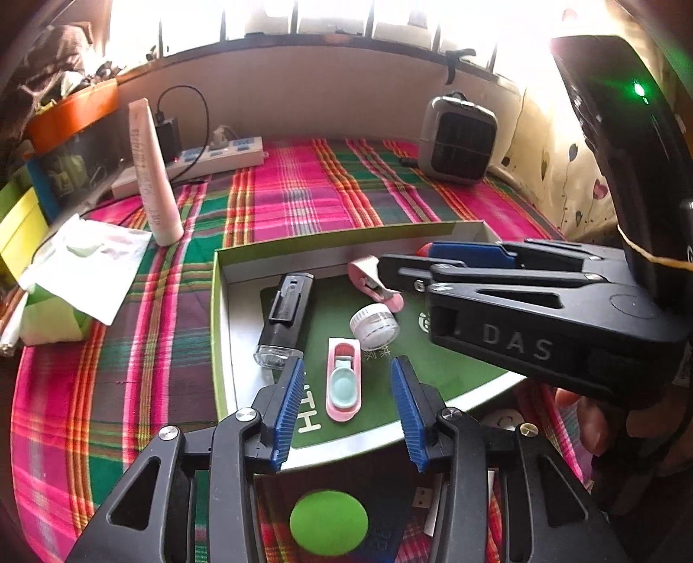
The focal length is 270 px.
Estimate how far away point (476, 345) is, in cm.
6.7
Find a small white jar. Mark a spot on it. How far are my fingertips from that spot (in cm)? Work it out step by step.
Where the fingertips would meet: pixel (345, 364), depth: about 13.1 cm
Small white jar: pixel (374, 321), depth: about 15.7 cm
Forward = object depth - fingertip depth = 15.7 - 13.1 = 2.6 cm
Right of the fingertips: about 1.7 cm
Down from the fingertips: about -1.9 cm
Total distance = sqrt(forward^2 + right^2 + down^2) = sqrt(2.6^2 + 1.7^2 + (-1.9)^2) = 3.6 cm
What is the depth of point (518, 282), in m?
0.075
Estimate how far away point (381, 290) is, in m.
0.186
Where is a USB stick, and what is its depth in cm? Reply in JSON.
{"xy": [422, 505], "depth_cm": 10.5}
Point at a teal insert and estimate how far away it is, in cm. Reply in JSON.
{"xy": [344, 379], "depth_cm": 13.3}
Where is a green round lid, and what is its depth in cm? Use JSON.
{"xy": [329, 522], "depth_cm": 8.2}
